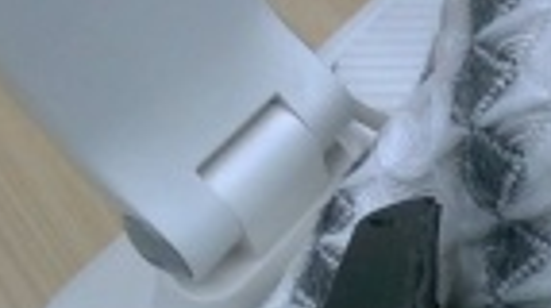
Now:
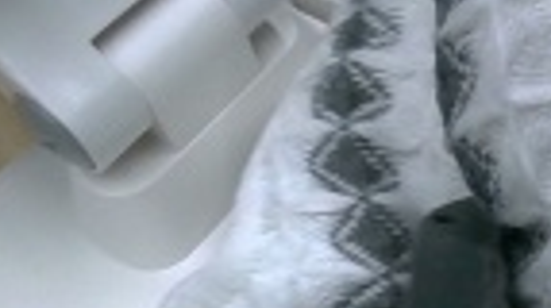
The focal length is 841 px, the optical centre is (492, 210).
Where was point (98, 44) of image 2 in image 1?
[200, 172]
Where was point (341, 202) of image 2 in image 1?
out of view
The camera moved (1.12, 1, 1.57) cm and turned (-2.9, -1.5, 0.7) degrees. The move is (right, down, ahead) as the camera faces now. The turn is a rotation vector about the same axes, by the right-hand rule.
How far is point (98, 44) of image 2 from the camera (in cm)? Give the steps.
In image 1: (200, 172)
Lens distortion: small
Corrected for the turn = (200, 172) rotated by (2.9, 1.5, -0.7) degrees = (223, 133)
Shift in x = 223 - 98 = 125 px
Pixels from centre = 223 - 492 = -269 px
Depth = (focal length · move right - pixels from centre · move ahead) / shift = (841 · 1.12 - (-269) · 1.57) / 125 = (941.92 - (-422.33)) / 125 = 1364.25 / 125 = 10.9 cm
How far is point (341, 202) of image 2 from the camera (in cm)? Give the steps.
In image 1: out of view, so can't triangulate
Estimated depth ≈ 9.7 cm
